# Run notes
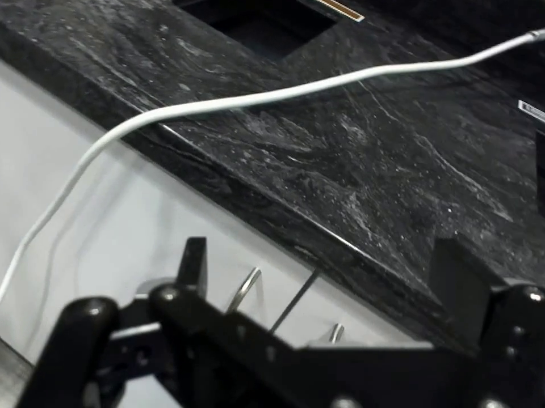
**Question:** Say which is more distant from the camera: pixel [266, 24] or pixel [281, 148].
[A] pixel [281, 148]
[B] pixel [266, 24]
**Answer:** [B] pixel [266, 24]

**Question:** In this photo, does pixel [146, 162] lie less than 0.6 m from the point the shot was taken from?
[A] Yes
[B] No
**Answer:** [A] Yes

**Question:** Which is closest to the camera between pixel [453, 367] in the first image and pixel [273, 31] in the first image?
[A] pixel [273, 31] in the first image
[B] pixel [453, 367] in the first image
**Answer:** [B] pixel [453, 367] in the first image

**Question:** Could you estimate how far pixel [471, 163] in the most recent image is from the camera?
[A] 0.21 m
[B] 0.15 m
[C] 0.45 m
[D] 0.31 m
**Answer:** [C] 0.45 m

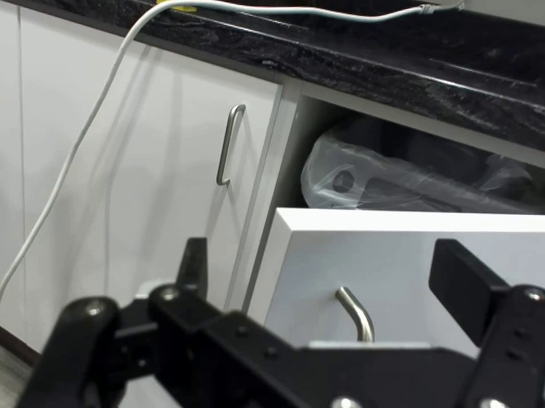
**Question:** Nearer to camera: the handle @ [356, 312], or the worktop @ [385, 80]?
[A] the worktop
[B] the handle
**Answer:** [B] the handle

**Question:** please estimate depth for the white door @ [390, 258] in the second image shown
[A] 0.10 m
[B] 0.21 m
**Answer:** [B] 0.21 m

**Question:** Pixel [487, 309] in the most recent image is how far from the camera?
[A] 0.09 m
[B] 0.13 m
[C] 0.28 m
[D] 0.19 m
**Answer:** [B] 0.13 m

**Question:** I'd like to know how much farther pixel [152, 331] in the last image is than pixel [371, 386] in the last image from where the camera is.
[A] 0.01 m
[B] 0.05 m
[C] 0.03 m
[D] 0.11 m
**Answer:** [C] 0.03 m

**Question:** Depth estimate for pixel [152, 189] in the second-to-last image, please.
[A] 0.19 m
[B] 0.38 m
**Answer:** [B] 0.38 m

